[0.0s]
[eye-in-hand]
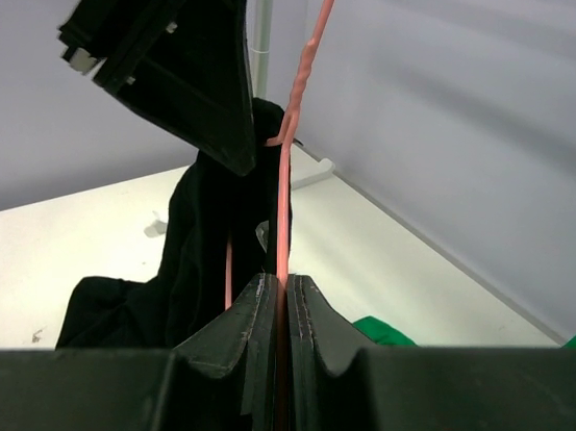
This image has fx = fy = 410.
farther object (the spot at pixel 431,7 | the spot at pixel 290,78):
The spot at pixel 290,78.
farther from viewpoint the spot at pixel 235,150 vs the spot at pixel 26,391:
The spot at pixel 235,150.
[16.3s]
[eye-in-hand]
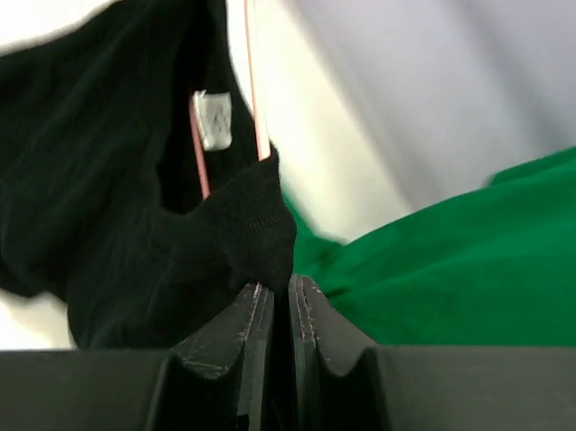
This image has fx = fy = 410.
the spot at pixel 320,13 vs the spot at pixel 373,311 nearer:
The spot at pixel 373,311.
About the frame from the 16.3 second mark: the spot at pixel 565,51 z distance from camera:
17.0 inches.
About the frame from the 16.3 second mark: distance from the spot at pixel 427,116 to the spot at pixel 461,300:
12.5 inches.
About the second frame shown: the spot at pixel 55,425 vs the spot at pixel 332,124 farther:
The spot at pixel 332,124.
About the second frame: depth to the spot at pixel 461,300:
14.2 inches.
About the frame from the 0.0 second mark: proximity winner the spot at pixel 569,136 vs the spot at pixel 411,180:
The spot at pixel 569,136.
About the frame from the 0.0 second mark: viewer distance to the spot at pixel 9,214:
25.0 inches.
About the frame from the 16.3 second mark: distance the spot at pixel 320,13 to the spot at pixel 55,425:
29.0 inches.
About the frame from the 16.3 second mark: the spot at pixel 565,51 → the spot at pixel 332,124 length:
11.7 inches.
